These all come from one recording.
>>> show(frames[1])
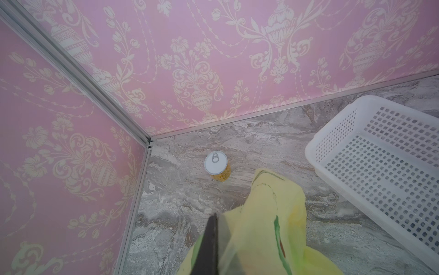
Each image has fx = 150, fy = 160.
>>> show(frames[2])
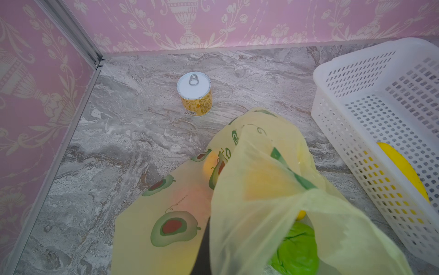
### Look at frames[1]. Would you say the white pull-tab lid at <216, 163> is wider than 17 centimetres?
No.

